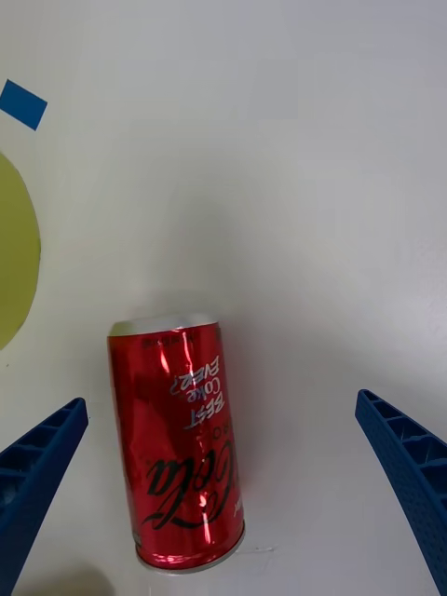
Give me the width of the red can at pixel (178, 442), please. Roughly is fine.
around 5 cm
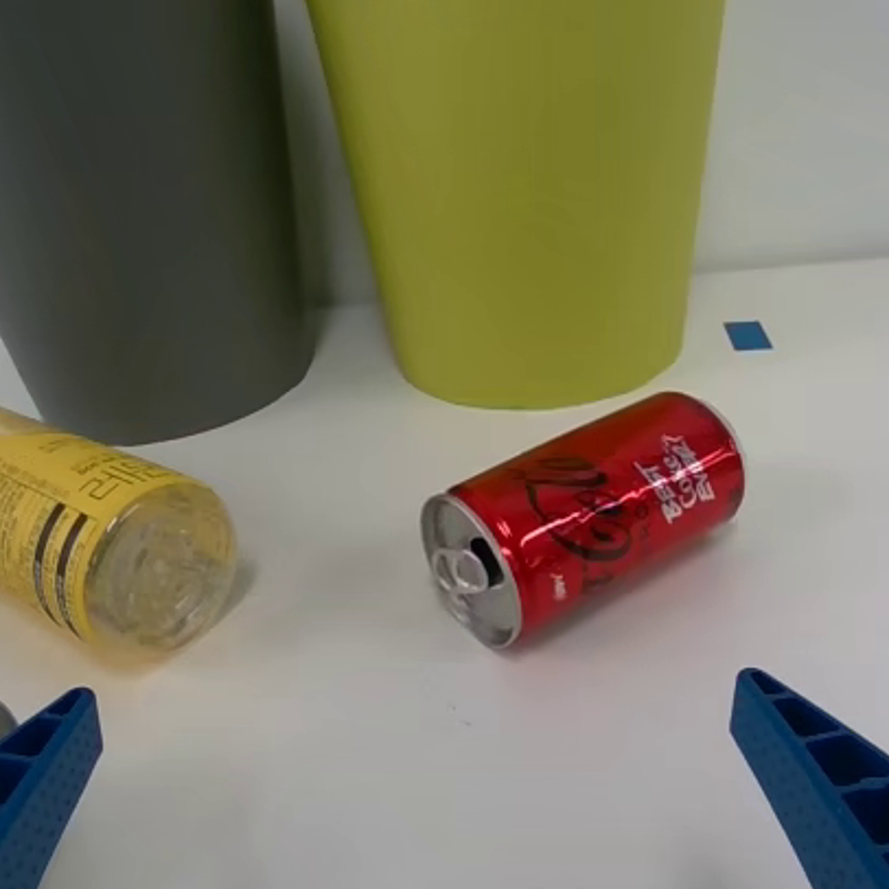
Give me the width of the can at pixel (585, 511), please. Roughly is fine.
around 5 cm
